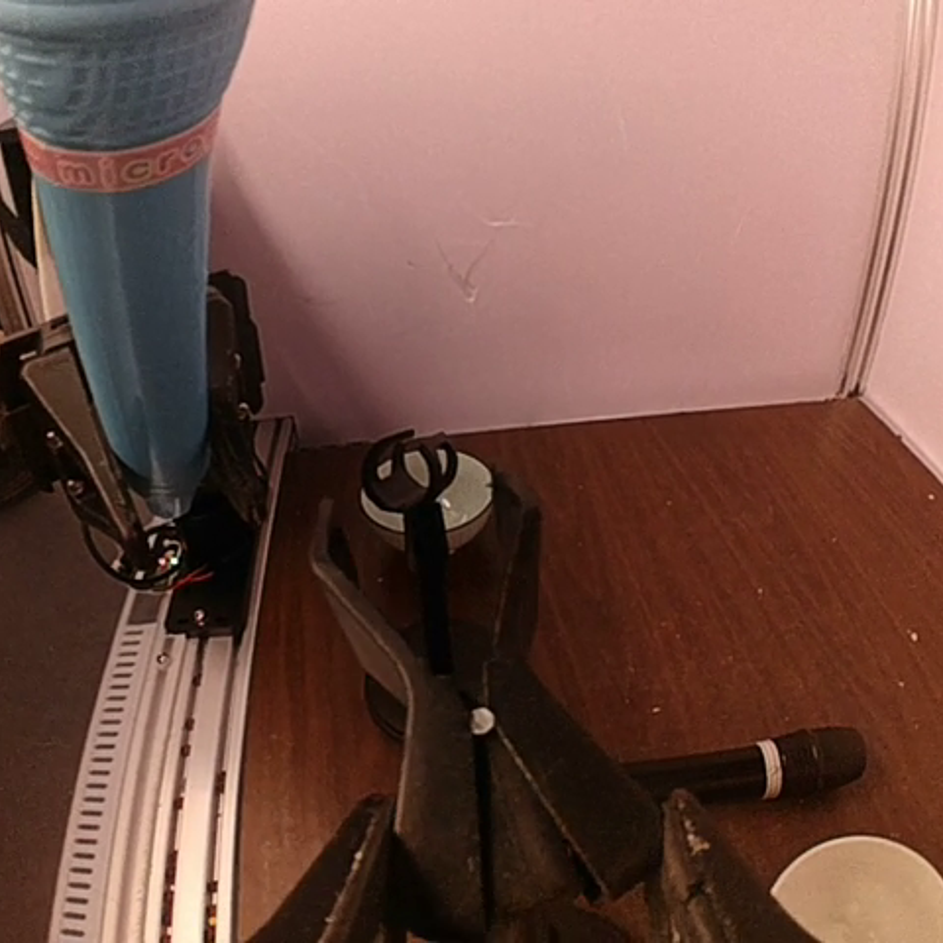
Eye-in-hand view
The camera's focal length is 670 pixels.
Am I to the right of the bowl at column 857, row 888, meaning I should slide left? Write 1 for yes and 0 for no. 0
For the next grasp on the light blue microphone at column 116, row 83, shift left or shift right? left
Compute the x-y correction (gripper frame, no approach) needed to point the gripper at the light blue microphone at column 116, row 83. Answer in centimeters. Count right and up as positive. [-5.4, 10.6]
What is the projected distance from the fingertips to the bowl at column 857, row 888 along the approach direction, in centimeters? 10.7
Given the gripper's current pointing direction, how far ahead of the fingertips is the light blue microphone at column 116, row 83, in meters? 0.019
